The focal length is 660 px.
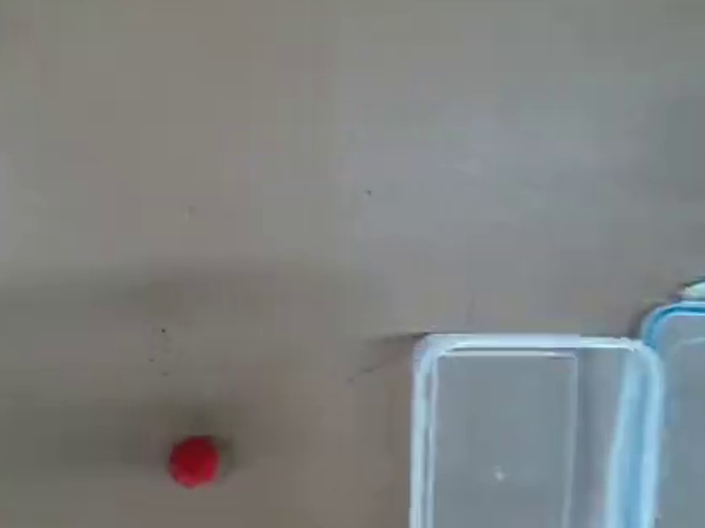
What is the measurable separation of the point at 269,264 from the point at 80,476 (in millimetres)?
191

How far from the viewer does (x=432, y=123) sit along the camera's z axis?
411 millimetres

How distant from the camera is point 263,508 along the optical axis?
416 mm

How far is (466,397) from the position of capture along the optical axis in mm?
418

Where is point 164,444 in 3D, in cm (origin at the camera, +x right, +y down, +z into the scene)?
(-12.3, 11.8, 41.1)

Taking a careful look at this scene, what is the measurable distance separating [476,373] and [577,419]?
0.071 m

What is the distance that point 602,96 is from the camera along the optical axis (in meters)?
0.415

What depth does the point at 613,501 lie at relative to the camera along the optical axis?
0.417m

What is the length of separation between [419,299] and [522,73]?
0.485ft

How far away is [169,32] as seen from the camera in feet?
1.313

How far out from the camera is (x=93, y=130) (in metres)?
0.400

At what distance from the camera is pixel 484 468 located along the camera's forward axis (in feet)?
1.383

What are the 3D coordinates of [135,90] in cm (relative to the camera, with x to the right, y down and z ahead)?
(-13.4, -10.7, 40.0)

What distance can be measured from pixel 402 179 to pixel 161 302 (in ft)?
0.556

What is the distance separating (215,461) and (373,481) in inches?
4.09

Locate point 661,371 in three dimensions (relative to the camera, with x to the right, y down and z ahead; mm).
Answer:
(177, 63, 389)

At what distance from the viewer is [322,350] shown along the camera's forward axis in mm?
413
